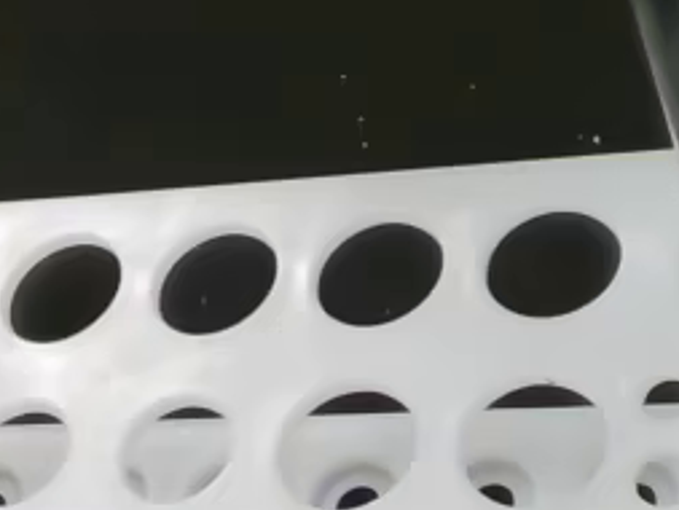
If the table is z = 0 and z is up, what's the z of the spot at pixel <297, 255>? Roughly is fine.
It's 0.09m up.
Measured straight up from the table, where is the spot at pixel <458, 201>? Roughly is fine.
It's 0.09m up.
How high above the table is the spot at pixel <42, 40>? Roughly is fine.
It's 0.00m up.
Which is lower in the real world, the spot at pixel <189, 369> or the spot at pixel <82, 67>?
The spot at pixel <82, 67> is lower.
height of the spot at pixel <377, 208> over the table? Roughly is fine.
It's 0.09m up.
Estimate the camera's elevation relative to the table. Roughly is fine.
It's 0.30m up.
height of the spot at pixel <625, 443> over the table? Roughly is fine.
It's 0.09m up.
